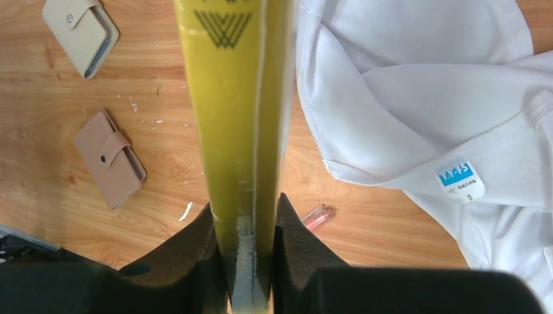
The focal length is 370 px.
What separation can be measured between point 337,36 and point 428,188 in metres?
0.137

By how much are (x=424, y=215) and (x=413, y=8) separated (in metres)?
0.160

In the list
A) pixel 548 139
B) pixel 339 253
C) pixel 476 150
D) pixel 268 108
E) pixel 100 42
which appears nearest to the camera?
pixel 268 108

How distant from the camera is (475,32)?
0.840 feet

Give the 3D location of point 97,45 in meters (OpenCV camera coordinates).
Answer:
(-0.208, -0.130, 0.426)

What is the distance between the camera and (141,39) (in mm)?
409

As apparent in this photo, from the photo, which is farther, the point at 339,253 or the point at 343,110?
the point at 339,253

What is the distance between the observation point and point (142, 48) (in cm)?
41.1

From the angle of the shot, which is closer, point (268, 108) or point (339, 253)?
point (268, 108)

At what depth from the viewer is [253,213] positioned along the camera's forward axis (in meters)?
0.081

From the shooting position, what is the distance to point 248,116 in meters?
0.062

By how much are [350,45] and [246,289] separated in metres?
0.240

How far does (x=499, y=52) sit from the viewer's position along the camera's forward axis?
0.834 ft

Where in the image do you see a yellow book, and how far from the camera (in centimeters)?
(233, 75), 5.6 centimeters

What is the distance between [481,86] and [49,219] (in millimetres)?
595

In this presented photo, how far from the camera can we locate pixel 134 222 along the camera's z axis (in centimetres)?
47.1

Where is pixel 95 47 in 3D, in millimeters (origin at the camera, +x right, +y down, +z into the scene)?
(-212, -128, 428)

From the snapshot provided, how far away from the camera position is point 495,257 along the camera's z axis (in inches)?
9.98
